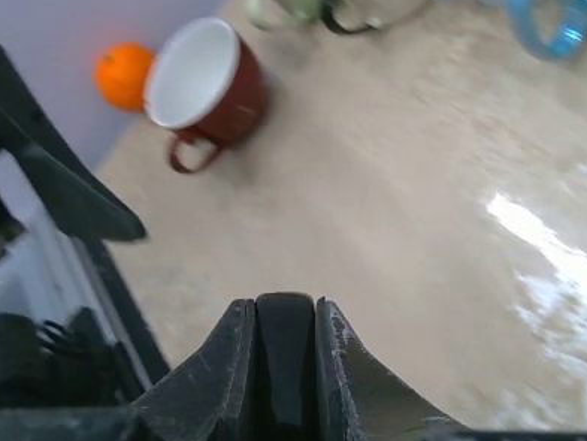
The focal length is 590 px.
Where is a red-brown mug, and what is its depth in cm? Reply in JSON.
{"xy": [217, 105], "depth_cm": 50.8}
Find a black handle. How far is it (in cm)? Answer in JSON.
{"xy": [333, 0], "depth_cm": 46.5}
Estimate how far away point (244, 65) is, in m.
0.513
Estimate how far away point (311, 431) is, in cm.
10.8
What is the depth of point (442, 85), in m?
0.468
